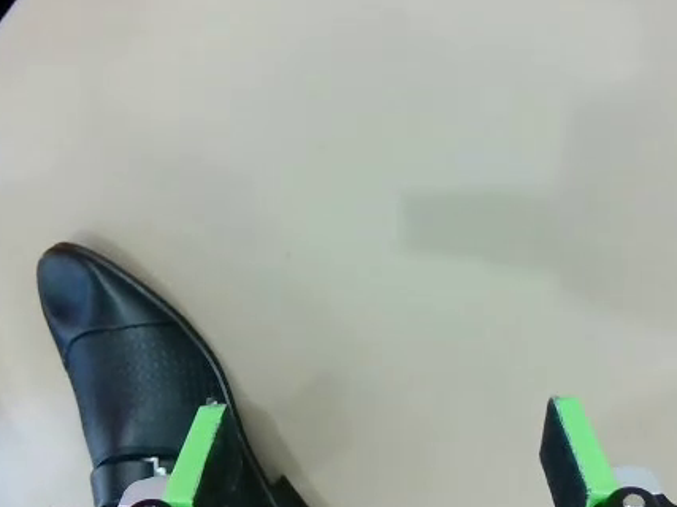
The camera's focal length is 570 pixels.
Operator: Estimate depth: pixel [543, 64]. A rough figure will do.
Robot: Roughly 24 centimetres from the viewpoint.
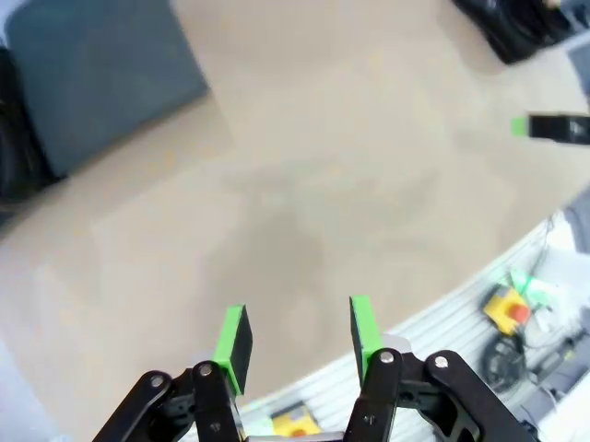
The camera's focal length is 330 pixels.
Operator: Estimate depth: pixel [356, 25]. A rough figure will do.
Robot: Roughly 43 centimetres from the viewpoint.
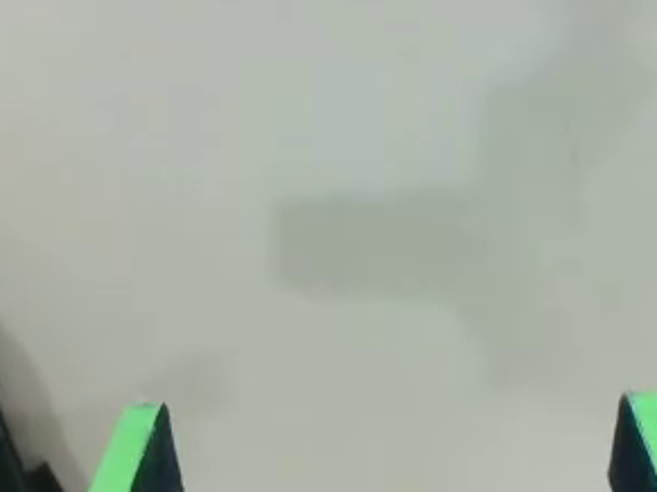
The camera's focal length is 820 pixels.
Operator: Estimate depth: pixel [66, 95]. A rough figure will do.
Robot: Roughly 27 centimetres from the viewpoint.
